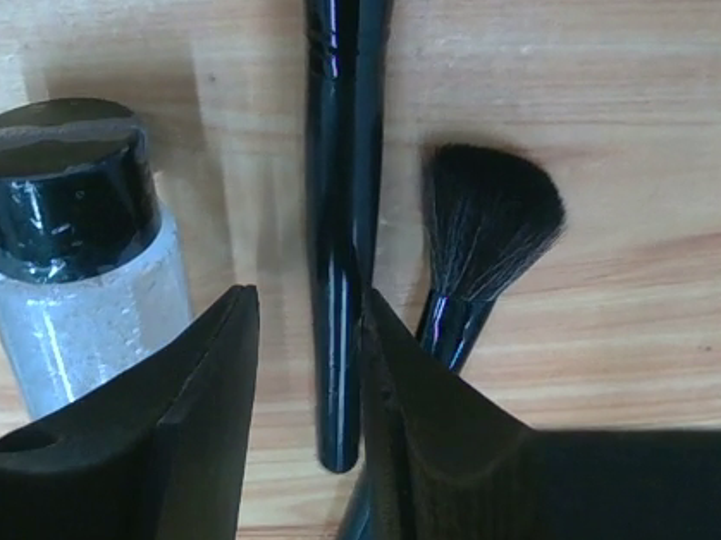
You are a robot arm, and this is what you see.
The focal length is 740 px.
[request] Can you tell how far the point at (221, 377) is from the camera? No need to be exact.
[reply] 10 centimetres
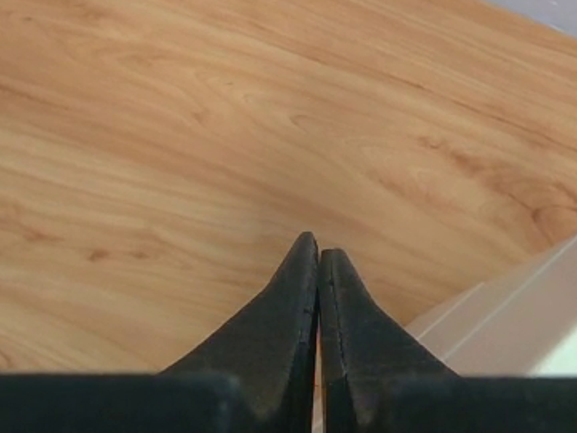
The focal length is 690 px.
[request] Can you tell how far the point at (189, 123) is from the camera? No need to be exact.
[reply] 41 centimetres
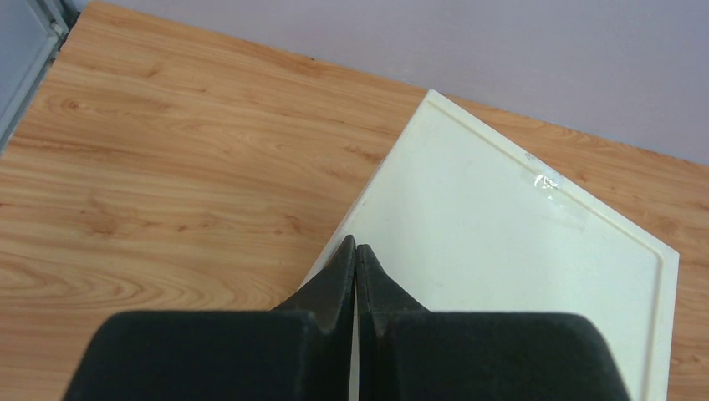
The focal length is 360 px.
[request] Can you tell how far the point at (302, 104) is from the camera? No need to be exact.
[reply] 46 centimetres
